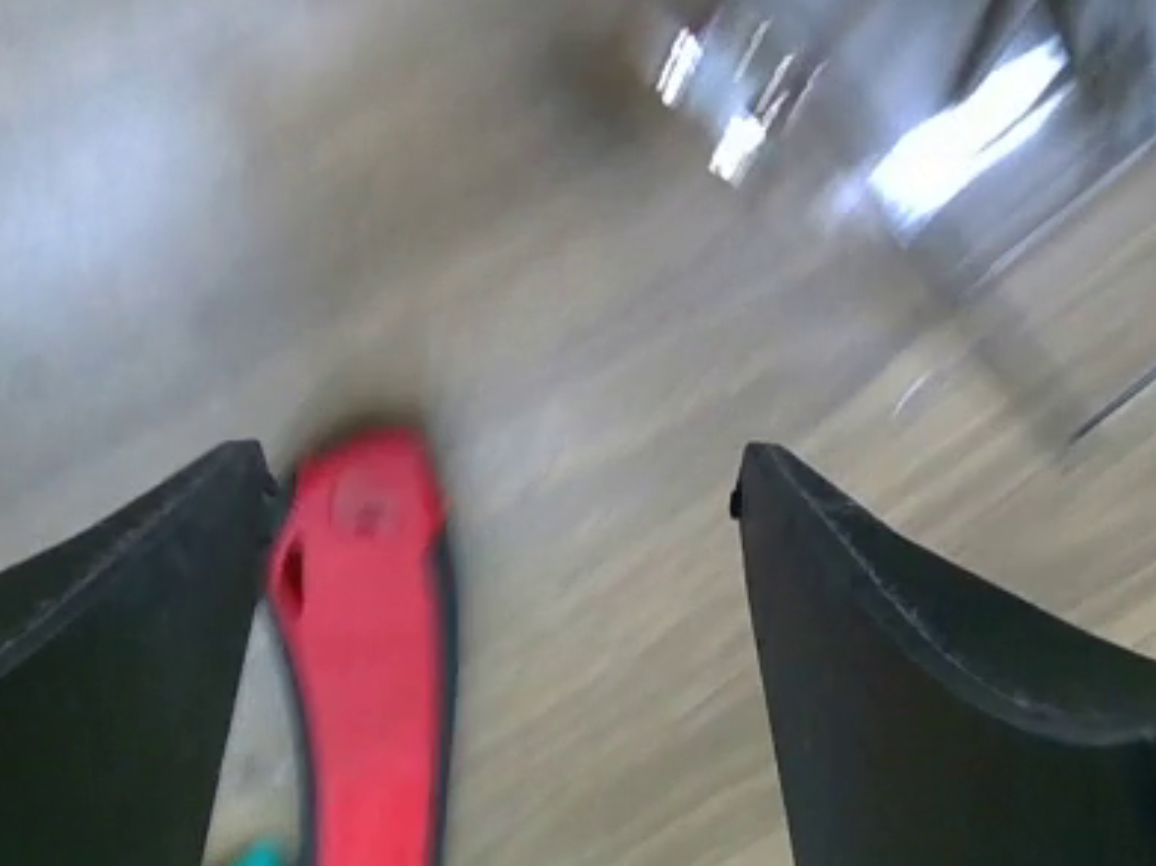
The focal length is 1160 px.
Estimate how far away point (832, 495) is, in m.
0.120
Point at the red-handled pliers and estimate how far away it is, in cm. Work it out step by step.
Location: (365, 707)
Edge pixels: (299, 730), (452, 714)
Apparent size = √((452 - 299)² + (730 - 714)²) = 154 px
Real size ≈ 3.1 cm
Depth = focal length × real size / apparent size = 1160 × 3.1 / 154 = 23.4 cm
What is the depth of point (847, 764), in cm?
9.6
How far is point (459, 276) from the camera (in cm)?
23.4
